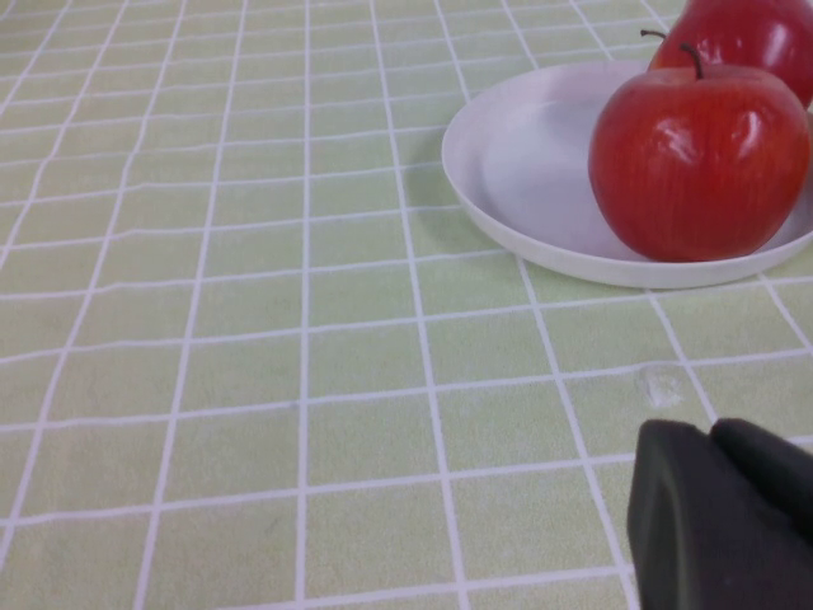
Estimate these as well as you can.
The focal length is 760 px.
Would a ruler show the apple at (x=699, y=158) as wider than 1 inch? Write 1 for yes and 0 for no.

1

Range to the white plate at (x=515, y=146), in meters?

Approximately 0.410 meters.

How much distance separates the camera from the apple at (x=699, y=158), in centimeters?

28.4 centimeters or so.

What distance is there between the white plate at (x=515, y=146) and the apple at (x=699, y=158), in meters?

Looks like 0.139 meters.

